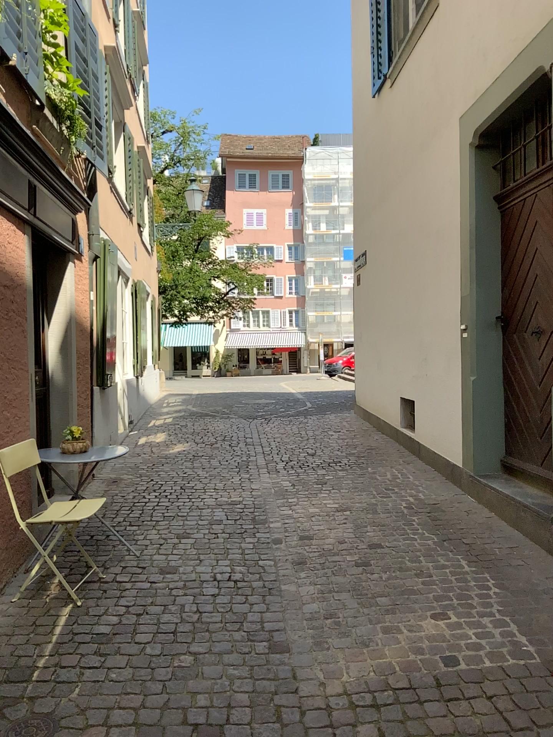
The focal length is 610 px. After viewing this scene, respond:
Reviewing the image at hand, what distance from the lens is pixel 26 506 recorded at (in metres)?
3.51

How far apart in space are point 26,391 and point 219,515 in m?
1.72

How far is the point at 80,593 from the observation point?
10.8 ft

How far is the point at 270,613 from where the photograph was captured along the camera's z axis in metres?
3.11

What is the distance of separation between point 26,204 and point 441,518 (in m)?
3.52

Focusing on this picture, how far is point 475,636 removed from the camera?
281cm

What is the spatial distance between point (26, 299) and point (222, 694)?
102 inches

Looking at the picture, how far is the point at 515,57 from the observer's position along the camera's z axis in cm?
411

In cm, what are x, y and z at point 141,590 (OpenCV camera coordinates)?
(-74, 122, 334)

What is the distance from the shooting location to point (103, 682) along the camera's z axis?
8.20ft

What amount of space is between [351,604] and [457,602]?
546mm

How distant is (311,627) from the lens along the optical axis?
295 centimetres

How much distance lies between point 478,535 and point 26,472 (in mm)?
2879

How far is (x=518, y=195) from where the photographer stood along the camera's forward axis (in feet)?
15.5

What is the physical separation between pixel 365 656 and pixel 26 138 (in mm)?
3443

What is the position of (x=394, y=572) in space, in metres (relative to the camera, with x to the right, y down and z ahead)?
(0.68, 1.19, 3.55)

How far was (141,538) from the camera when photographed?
4.13 m

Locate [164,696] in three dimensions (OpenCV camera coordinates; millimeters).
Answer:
(-446, 1298, 2414)
